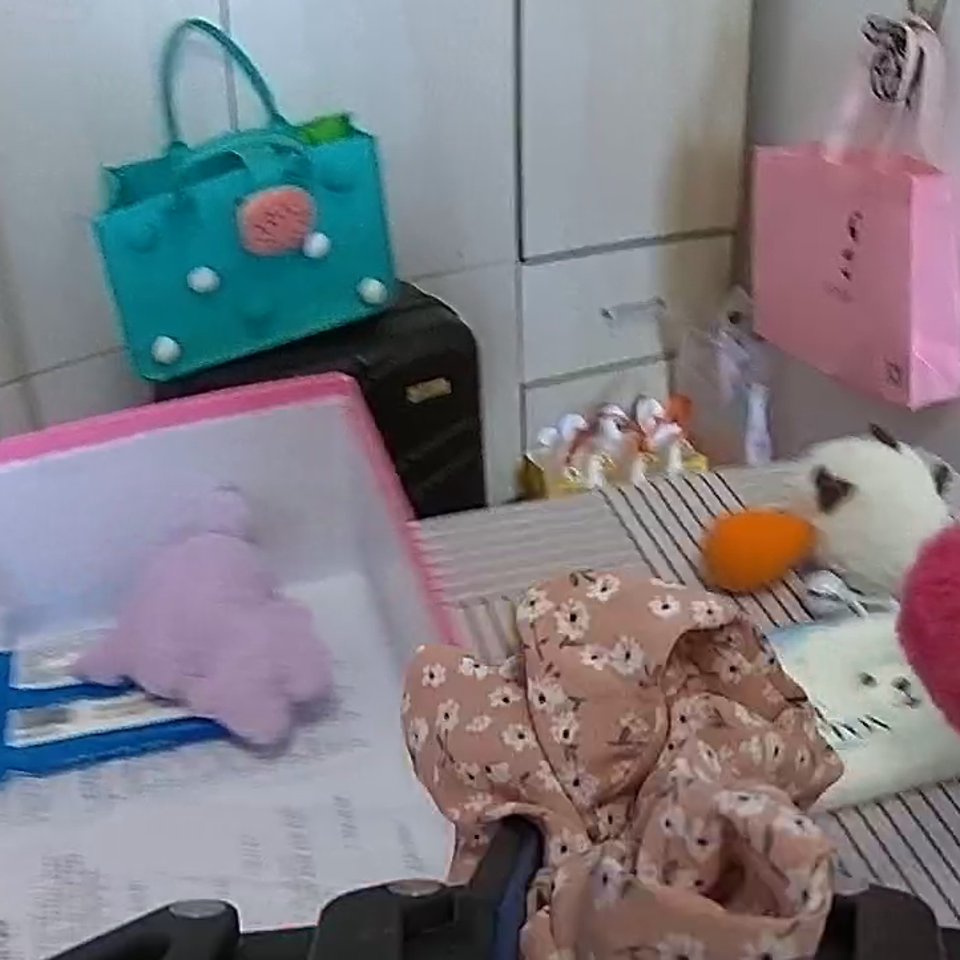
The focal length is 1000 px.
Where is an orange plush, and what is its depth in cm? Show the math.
Location: (749, 552)
Endpoints: (701, 550), (810, 550)
Span in the image = 810 - 701 = 109 px
Real span: about 5.1 cm
Depth = focal length * real span / span in the image = 1000 * 5.1 / 109 = 46.8 cm
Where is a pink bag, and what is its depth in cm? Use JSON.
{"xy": [852, 216], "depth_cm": 99.7}
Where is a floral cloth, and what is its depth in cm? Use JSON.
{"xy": [646, 725], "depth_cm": 14.3}
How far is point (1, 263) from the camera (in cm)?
86.9
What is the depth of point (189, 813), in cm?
34.4
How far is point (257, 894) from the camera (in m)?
0.320
